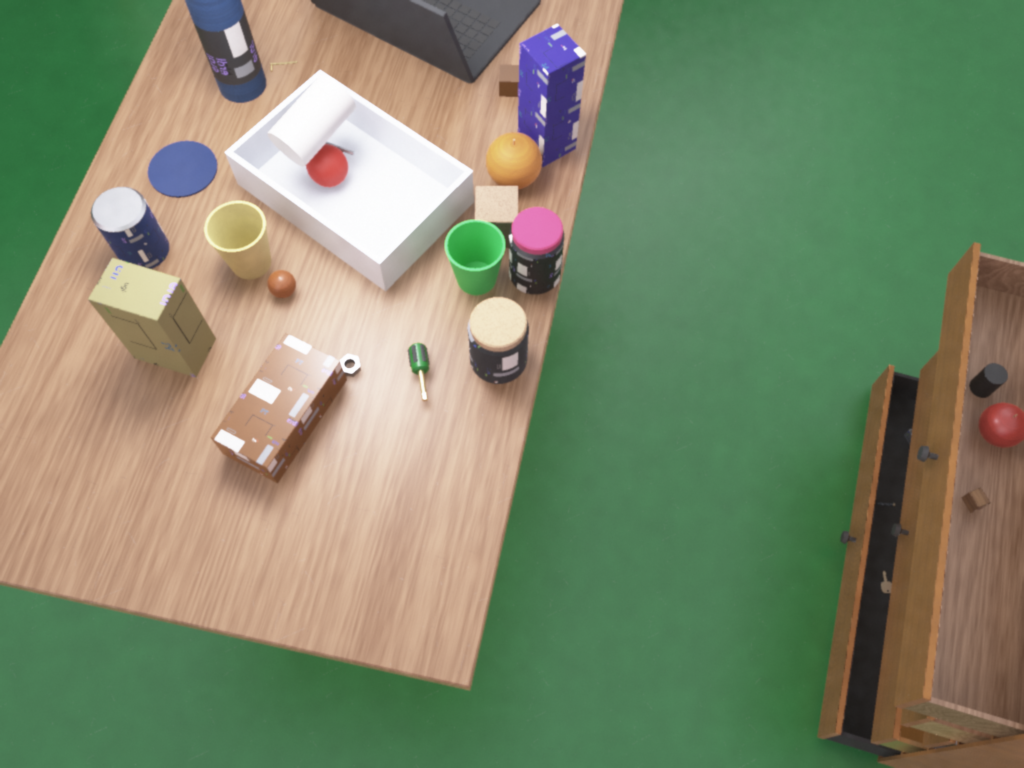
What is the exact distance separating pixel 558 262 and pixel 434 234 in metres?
0.200

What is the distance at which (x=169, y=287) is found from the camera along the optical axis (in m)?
1.172

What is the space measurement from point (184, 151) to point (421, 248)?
16.35 inches

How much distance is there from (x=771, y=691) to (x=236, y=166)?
143.5 cm

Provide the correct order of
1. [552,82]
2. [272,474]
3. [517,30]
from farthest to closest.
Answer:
[517,30]
[552,82]
[272,474]

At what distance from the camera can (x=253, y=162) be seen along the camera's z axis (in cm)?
142.5

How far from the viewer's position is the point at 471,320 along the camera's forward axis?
1.217m

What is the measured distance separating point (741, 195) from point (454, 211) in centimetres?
127.4

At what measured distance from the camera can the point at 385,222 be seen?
1.408 metres

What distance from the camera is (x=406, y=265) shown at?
1.367 metres

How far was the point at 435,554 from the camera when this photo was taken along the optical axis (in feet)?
3.939

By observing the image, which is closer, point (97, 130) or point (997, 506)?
point (997, 506)

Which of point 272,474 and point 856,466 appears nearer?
point 272,474

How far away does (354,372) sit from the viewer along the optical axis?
1296mm

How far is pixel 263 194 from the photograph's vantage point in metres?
1.396

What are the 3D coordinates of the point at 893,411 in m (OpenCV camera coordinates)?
(0.880, 0.063, 2.182)

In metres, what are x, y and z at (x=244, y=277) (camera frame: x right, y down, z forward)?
(-0.385, -0.153, 1.363)
